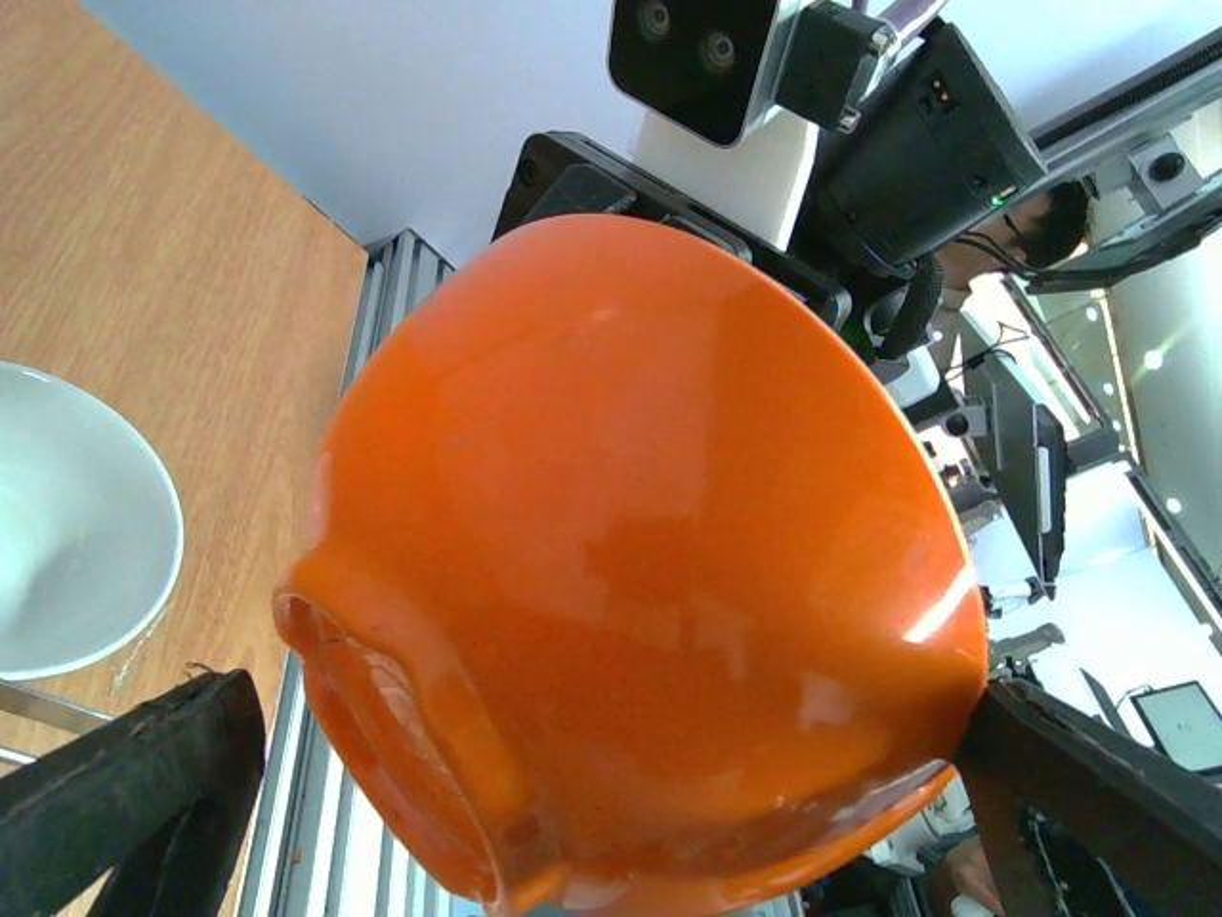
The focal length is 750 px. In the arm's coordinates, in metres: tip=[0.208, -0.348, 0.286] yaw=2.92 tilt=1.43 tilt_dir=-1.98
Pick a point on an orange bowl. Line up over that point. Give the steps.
Orange bowl: pixel (631, 612)
Spot straight below the gripper: (610, 717)
Error right in the picture ≈ -0.015 m, ignoring height (the point only appears right of the landing spot because of the viewpoint)
Error up in the picture ≈ 0.002 m
Picture right, in the arm's axes = (cos(yaw), sin(yaw)) = (cos(2.92), sin(2.92)) = (-0.976, 0.220)
Picture up, in the arm's axes = (-sin(yaw), cos(yaw)) = (-0.220, -0.976)
Move = error right · picture right + error up · picture up = -0.015 · (-0.976, 0.220) + 0.002 · (-0.220, -0.976) = (0.014, -0.005) m
Target = tip + move = (0.208, -0.348) + (0.014, -0.005) = (0.222, -0.353) m
Length of the move = √(0.014² + (-0.005)²) = 0.015 m
Lined up before moving (within 0.02 m)? 0.015 < 0.02, so yes
